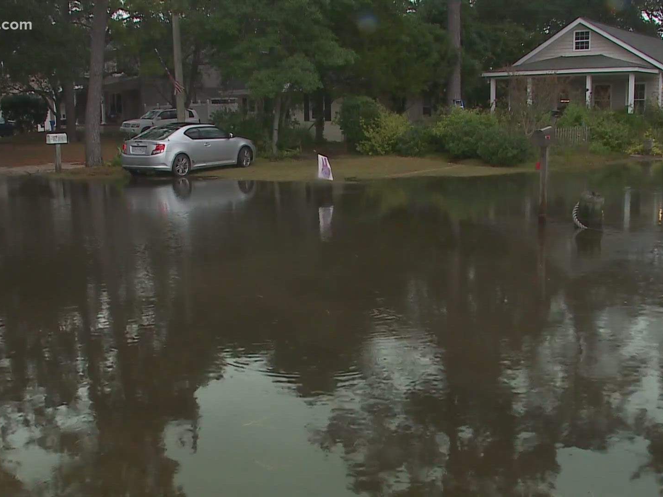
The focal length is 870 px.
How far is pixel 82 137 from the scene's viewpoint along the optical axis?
143 feet

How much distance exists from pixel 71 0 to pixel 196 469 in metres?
37.0

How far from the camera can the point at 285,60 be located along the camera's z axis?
26.3 metres

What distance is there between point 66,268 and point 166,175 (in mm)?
13428

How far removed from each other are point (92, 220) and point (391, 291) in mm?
7000

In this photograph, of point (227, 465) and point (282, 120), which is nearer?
point (227, 465)

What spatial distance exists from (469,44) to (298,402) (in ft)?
124

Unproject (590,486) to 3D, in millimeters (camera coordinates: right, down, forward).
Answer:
(1353, 1245, 4539)

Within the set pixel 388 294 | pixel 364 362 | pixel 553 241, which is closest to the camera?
pixel 364 362

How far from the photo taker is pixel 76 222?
14.0 meters

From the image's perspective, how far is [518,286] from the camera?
9.06m

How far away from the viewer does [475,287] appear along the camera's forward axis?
9.05 meters

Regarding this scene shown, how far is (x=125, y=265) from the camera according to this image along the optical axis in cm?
1029

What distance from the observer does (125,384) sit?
242 inches

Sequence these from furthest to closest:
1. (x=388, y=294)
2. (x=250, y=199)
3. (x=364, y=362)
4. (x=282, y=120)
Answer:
(x=282, y=120) → (x=250, y=199) → (x=388, y=294) → (x=364, y=362)

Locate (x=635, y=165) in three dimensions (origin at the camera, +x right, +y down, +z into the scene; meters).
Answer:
(9.21, -2.51, 26.29)

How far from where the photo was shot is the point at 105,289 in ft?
29.7

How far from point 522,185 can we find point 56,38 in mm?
21453

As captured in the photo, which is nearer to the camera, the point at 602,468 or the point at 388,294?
the point at 602,468

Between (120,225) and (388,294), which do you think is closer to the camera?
(388,294)

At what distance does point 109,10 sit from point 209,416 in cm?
2425

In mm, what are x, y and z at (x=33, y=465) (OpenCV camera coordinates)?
(-1650, 1201, 4818)

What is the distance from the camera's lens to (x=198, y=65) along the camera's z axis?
42.9m
